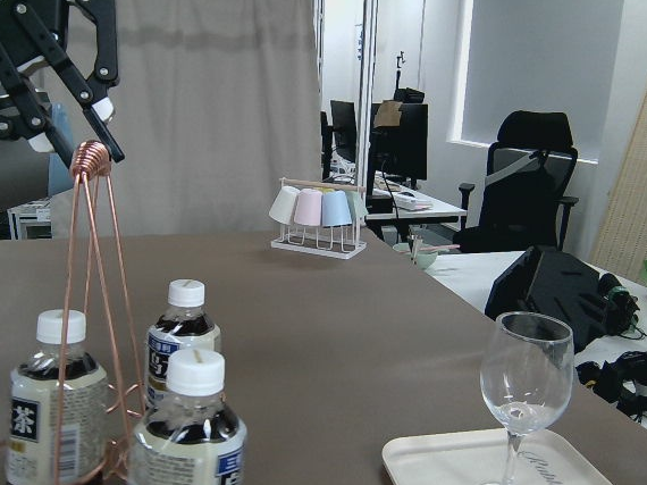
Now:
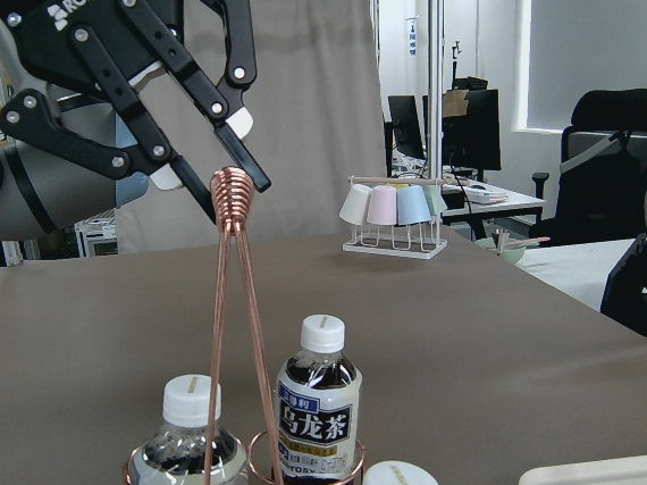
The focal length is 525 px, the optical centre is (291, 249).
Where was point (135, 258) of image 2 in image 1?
[68, 242]
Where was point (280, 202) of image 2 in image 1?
[218, 197]
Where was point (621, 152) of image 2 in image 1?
[539, 170]
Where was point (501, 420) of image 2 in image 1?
[380, 400]
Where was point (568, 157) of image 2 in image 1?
[492, 171]
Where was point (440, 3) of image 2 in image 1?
[374, 23]
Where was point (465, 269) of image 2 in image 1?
[378, 270]
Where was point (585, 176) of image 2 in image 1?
[506, 190]
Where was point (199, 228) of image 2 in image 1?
[135, 218]
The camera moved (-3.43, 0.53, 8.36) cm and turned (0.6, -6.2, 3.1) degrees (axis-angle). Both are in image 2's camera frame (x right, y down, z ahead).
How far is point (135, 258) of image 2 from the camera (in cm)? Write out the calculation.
Same point in image 1: (68, 242)
Lens distortion: small
Corrected for the turn = (68, 242) rotated by (-0.6, 6.2, -3.1) degrees = (132, 258)
Shift in x = 132 − 135 = -3 px, too small to triangulate
Depth by eye ≈ 139.8 cm
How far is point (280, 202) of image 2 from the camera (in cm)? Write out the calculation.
Same point in image 1: (218, 197)
Lens distortion: small
Corrected for the turn = (218, 197) rotated by (-0.6, 6.2, -3.1) degrees = (273, 205)
Shift in x = 273 − 280 = -7 px, too small to triangulate
Depth by eye ≈ 205.4 cm
